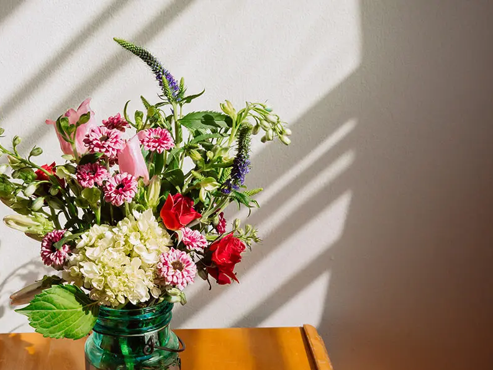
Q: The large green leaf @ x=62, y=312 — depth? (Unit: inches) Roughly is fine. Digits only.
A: 35
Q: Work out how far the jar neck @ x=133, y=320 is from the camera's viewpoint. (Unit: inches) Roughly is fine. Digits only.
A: 36
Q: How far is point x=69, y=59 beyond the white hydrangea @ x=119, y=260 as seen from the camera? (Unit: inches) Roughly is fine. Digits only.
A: 11
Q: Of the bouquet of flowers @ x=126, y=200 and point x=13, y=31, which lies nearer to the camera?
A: bouquet of flowers @ x=126, y=200
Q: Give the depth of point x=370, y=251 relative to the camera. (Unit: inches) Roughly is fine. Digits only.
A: 47
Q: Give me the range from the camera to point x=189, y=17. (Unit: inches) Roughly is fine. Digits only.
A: 44
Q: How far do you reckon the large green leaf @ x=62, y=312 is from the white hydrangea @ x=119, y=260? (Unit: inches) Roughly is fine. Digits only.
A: 3
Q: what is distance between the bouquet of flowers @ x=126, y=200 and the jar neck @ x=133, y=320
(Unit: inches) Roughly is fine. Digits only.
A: 5
